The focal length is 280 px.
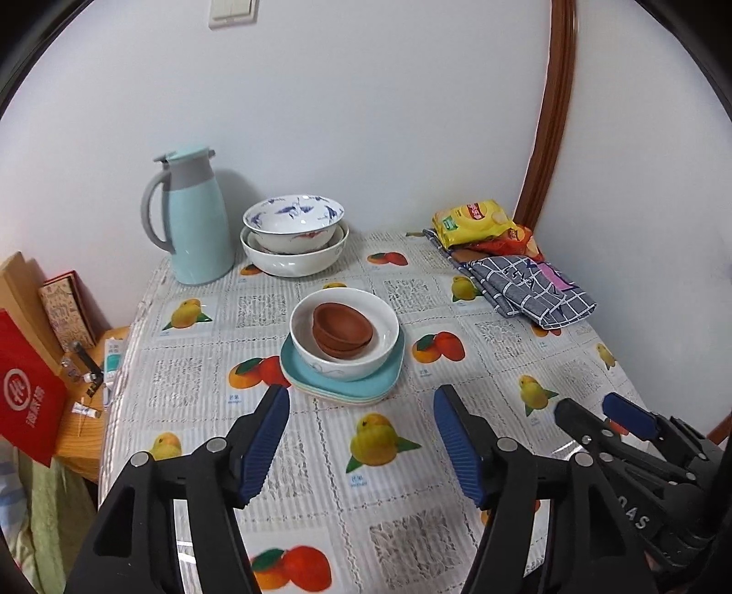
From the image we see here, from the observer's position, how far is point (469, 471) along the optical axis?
74 millimetres

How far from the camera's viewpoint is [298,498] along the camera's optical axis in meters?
0.231

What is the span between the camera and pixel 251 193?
50.5 cm

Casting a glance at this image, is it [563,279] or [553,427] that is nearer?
[553,427]

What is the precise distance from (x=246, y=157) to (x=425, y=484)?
1.982 feet

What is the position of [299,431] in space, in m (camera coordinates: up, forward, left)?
(-0.125, 0.287, 0.067)

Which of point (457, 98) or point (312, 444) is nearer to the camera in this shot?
point (312, 444)

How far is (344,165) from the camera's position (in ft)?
1.732

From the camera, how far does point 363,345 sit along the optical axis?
0.317 m

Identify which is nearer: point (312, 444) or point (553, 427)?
point (312, 444)

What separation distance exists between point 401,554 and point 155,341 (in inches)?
16.70

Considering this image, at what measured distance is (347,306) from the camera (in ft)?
1.149

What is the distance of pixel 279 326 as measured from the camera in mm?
393

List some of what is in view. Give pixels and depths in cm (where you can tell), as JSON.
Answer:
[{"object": "pale blue jug", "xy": [194, 219], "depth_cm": 37.4}, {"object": "red bag", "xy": [28, 389]}, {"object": "blue-patterned bowl", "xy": [292, 224], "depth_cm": 53.5}, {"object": "folded checked cloth", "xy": [530, 288]}, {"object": "larger white bowl", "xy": [295, 263], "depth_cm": 42.2}, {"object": "table", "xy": [320, 457], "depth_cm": 26.8}]

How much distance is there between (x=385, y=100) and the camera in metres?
0.450

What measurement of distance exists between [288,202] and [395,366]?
1.308ft

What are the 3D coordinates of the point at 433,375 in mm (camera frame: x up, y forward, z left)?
(-76, 361, -96)

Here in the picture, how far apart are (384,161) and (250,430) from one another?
1.981 ft
